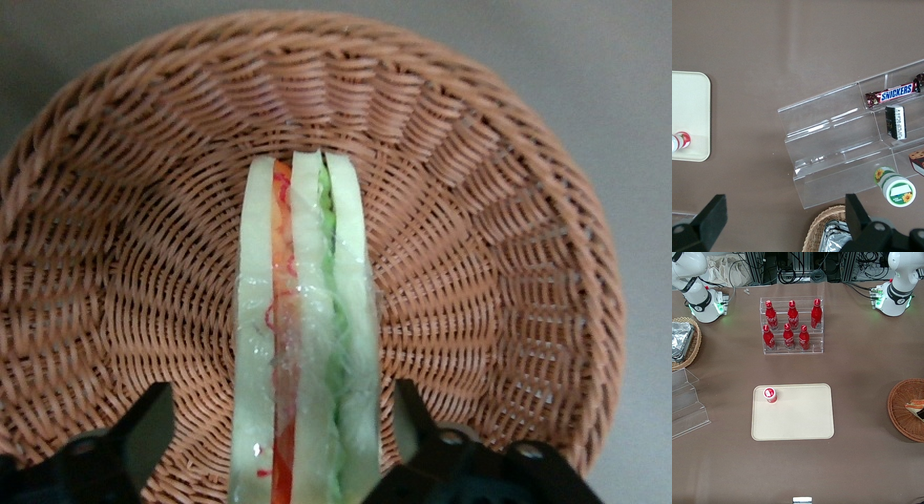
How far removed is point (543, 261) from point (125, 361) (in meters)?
0.22

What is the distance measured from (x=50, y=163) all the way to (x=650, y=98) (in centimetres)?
29.4

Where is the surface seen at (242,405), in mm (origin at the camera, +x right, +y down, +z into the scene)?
(-31, 47, 128)

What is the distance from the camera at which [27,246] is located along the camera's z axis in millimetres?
182

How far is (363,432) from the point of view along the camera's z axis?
128 millimetres

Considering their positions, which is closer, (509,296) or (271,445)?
(271,445)

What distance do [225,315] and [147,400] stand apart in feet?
0.28

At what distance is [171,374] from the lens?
0.736 ft

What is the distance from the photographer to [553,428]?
19.6 cm

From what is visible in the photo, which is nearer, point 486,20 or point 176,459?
point 486,20

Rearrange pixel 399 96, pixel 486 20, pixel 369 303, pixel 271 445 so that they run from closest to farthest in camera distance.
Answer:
pixel 271 445 → pixel 369 303 → pixel 399 96 → pixel 486 20

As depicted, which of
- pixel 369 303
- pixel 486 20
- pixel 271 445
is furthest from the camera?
pixel 486 20

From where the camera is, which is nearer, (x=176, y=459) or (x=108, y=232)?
(x=108, y=232)

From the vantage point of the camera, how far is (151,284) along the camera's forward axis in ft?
0.70

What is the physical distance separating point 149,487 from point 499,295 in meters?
0.22

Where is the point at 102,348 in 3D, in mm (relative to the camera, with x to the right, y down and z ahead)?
(-129, 50, 221)

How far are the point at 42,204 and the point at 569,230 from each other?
228 mm

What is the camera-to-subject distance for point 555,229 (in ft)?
0.58

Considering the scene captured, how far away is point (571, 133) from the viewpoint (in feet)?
0.71

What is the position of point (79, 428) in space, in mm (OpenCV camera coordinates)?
(-136, 90, 211)

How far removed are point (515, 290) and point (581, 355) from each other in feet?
0.14

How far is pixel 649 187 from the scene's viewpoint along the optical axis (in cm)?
22.3

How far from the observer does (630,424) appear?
0.25m
